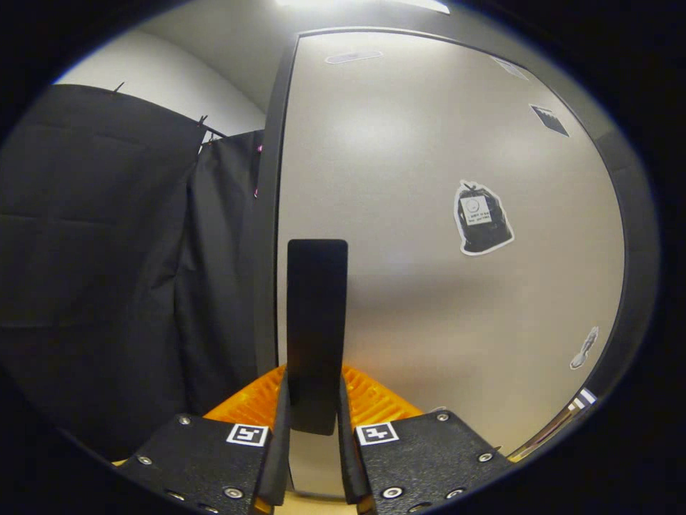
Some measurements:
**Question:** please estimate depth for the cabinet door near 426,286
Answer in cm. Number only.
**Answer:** 13

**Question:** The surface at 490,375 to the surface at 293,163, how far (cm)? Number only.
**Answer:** 21

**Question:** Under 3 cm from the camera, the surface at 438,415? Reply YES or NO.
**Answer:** NO

